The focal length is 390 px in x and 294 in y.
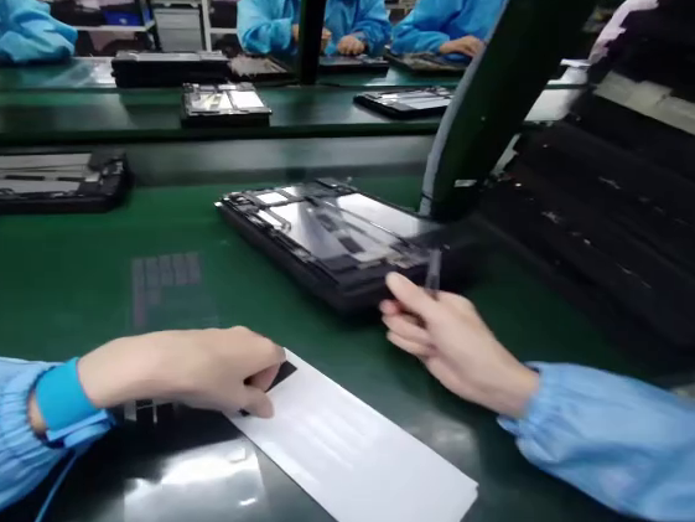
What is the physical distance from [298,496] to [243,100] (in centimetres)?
79.8

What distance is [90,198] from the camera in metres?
0.399

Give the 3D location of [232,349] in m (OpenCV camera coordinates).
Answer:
(-0.062, 0.063, 0.199)

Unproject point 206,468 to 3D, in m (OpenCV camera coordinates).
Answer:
(-0.083, 0.161, 0.212)

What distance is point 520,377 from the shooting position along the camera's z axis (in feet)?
0.827

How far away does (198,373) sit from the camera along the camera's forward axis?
6.87 inches

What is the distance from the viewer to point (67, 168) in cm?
44.4

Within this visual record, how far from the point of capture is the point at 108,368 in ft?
0.524

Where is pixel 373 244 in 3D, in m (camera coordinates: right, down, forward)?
(0.020, -0.019, 0.336)

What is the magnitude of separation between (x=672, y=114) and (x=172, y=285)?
1.315ft

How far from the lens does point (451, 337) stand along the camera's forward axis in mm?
263

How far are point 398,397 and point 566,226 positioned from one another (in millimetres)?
238

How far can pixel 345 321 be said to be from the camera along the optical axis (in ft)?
1.055

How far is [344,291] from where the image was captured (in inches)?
10.99

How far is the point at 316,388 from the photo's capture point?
267 mm

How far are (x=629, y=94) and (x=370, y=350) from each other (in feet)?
1.021

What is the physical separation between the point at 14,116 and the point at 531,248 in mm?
1430
